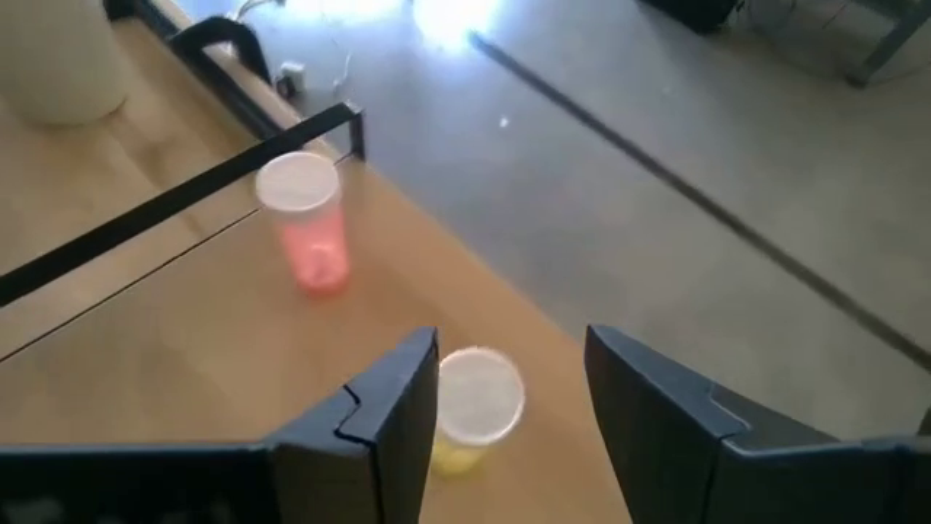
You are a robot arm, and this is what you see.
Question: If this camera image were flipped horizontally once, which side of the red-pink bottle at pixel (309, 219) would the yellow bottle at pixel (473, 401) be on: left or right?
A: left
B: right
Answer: A: left

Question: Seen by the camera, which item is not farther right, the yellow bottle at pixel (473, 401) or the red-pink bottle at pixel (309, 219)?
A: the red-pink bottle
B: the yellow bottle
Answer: A: the red-pink bottle

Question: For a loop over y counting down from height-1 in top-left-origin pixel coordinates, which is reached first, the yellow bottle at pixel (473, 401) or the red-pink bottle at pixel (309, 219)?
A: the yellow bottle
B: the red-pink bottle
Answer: A: the yellow bottle

